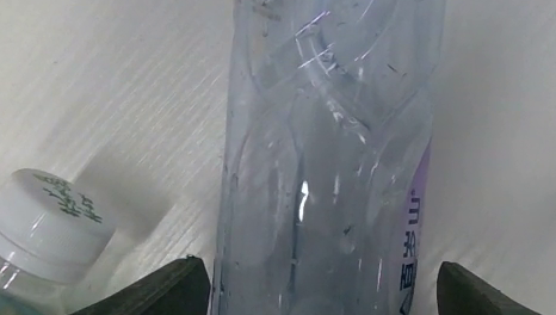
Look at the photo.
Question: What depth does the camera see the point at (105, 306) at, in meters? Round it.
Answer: Depth: 0.11m.

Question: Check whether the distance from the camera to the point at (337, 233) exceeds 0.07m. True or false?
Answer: true

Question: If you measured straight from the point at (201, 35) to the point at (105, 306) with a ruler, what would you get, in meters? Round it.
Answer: Roughly 0.10m in a straight line.

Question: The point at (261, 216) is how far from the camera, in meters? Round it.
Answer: About 0.13m from the camera.

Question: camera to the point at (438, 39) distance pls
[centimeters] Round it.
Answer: Somewhere near 17cm.

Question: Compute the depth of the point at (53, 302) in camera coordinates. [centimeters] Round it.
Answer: It's 14cm away.

